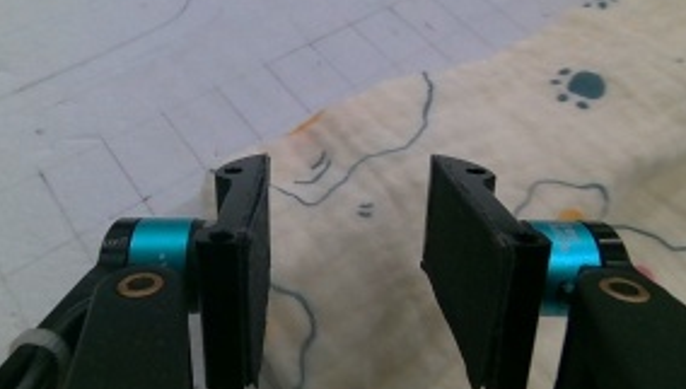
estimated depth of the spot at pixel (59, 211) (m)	0.136
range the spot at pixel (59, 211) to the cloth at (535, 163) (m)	0.138
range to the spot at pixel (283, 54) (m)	0.181
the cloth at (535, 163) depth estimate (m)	0.163
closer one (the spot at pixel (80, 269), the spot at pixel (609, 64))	spot at pixel (80, 269)
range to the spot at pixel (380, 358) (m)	0.133
